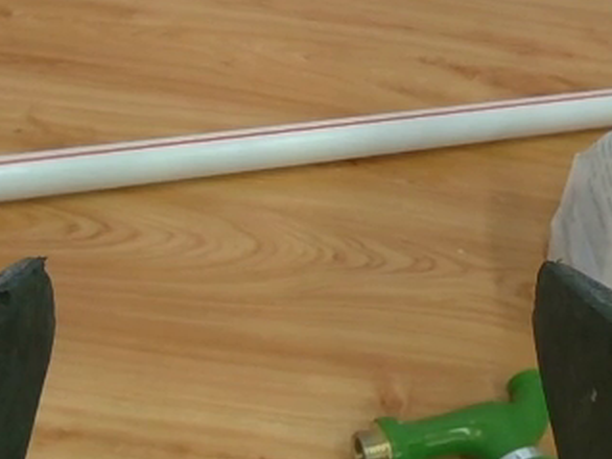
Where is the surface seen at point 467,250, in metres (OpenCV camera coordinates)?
(0.093, 0.012, 0.484)

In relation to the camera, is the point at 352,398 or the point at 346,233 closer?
the point at 352,398

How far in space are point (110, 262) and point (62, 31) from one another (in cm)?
20.7

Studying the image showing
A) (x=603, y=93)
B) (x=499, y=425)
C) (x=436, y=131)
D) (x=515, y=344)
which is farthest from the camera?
(x=603, y=93)

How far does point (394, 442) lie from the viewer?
375 mm

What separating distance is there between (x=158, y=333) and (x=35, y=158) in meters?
0.125

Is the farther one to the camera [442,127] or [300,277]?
[442,127]

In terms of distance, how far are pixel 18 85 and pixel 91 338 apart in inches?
7.94

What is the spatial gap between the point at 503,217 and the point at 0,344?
418 millimetres

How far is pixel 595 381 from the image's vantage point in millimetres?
120

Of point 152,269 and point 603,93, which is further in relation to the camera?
point 603,93

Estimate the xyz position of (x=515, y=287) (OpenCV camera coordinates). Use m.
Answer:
(0.118, 0.032, 0.471)

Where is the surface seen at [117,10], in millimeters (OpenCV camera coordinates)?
(-137, -159, 592)

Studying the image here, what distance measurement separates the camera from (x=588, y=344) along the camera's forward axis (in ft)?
0.405

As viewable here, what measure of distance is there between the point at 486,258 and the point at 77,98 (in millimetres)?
274

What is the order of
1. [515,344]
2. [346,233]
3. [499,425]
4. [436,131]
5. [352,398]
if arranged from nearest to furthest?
[499,425]
[352,398]
[515,344]
[346,233]
[436,131]

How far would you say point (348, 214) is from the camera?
0.491 meters

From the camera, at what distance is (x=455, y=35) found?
623 mm

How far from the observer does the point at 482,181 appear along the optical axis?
0.523 m

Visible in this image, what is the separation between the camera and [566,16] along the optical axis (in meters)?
0.657

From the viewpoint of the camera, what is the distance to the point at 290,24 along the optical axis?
60.8 centimetres

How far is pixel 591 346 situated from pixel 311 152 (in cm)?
38.6

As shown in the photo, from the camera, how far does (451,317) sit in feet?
1.479
